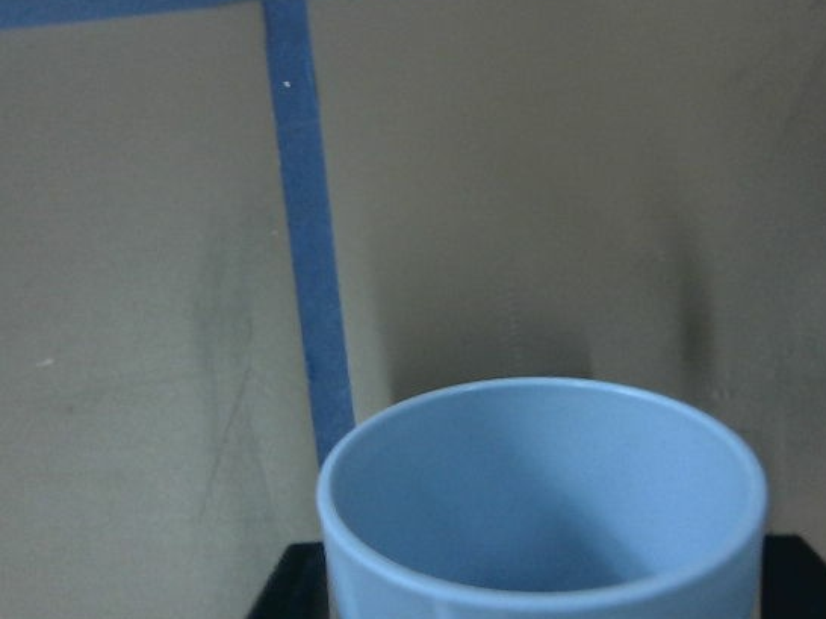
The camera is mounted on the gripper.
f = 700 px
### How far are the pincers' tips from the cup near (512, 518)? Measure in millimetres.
10

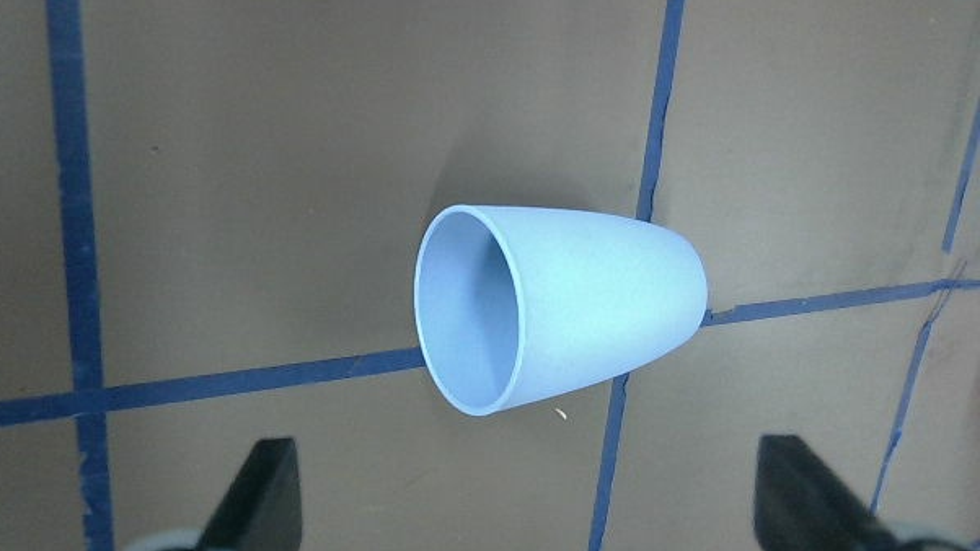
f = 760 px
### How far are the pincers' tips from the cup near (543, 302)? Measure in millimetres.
109

